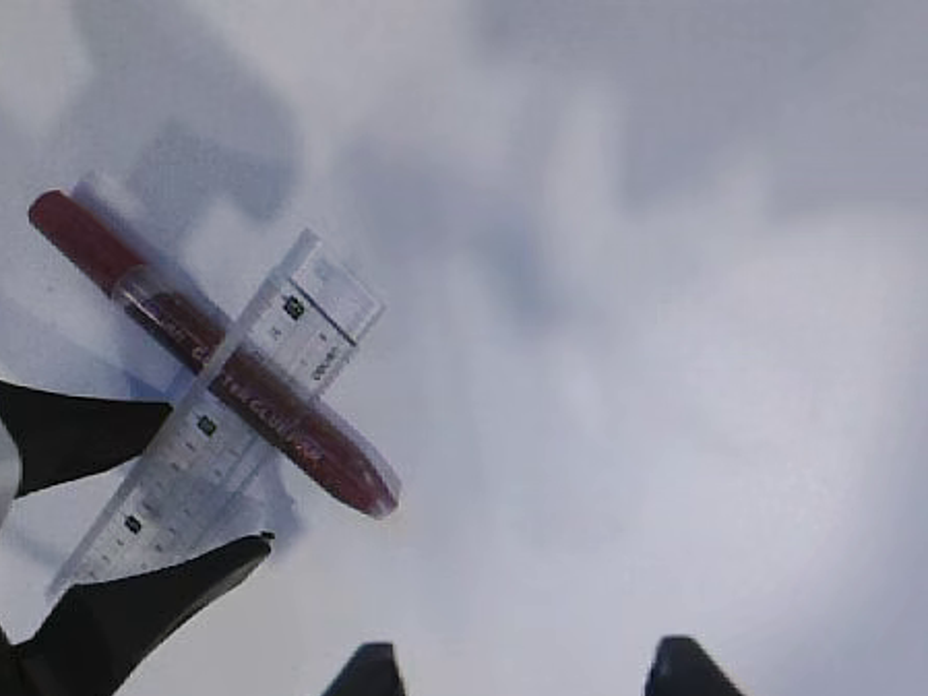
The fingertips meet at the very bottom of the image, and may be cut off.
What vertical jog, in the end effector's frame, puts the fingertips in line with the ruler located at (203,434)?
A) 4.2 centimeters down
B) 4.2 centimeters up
A)
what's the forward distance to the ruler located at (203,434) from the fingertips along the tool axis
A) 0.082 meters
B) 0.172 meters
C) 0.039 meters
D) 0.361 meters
B)
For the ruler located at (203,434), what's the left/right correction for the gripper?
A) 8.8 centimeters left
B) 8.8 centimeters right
A)
